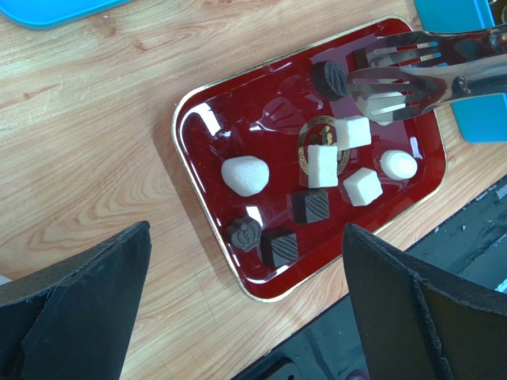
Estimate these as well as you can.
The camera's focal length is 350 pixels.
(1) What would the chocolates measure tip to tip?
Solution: 3.4 cm
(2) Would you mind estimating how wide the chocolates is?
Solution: 2.4 cm
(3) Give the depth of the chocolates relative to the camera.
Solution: 28.3 cm
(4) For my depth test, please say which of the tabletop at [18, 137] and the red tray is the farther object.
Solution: the red tray
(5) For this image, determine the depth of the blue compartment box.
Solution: 36.0 cm
